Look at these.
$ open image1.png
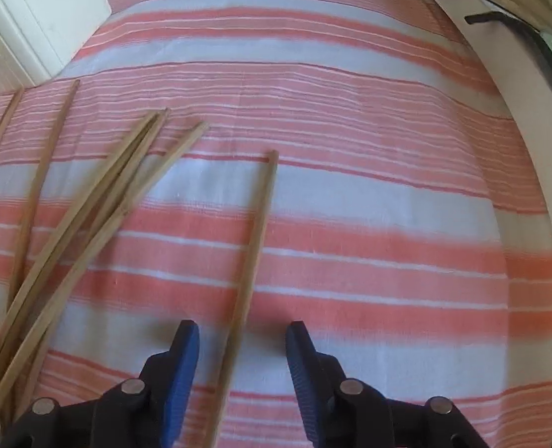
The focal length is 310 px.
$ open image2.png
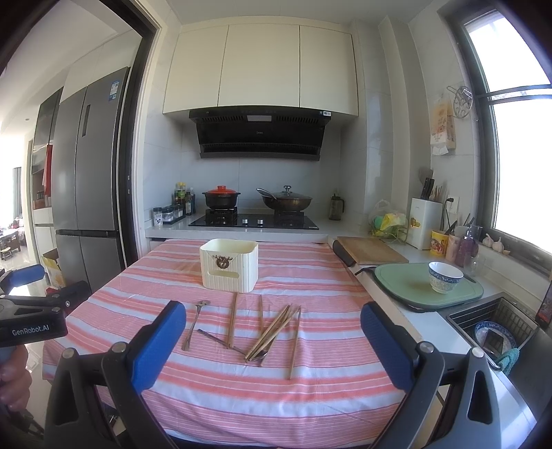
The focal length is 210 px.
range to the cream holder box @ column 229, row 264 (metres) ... 0.579
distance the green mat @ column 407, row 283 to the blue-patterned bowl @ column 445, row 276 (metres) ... 0.121
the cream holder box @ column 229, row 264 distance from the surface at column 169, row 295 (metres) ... 0.204
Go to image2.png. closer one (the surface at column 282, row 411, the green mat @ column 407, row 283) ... surface at column 282, row 411
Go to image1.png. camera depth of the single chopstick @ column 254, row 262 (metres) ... 0.128
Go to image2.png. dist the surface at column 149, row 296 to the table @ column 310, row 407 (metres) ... 0.512
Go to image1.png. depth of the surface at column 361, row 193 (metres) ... 0.143
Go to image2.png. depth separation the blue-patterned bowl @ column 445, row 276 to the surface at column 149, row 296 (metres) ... 0.126
